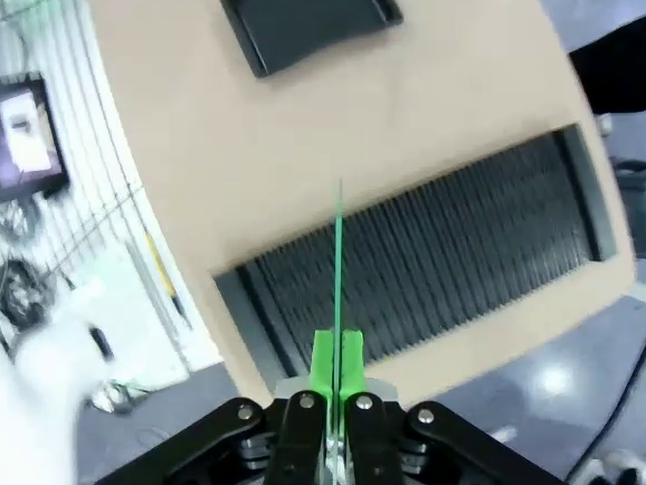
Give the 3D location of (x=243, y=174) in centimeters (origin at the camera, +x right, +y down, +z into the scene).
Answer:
(-9.7, -8.2, 47.2)

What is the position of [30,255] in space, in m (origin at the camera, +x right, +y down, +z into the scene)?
(-0.576, 0.024, 0.639)

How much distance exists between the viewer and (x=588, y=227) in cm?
43.2

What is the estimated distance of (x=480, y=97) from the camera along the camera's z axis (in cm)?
45.3

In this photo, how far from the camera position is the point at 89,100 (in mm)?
596

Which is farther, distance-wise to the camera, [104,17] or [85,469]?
[85,469]

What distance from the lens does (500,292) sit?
18.06 inches

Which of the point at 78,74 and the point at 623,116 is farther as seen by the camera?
the point at 623,116

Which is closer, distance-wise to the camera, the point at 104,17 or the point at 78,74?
the point at 104,17

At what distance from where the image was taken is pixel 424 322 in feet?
1.529

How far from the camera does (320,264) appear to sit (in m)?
0.460

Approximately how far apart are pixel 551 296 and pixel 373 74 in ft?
1.217

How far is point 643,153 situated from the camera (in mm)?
1298

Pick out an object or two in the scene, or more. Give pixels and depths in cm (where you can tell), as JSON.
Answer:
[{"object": "board", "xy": [338, 258]}, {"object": "long black ribbed slotted rack", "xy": [442, 263], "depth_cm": 45.7}]

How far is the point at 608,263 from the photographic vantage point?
1.540 ft

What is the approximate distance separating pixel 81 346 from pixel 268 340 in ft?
0.862

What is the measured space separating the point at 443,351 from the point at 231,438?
44.1 centimetres

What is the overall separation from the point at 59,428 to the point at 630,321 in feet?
6.594
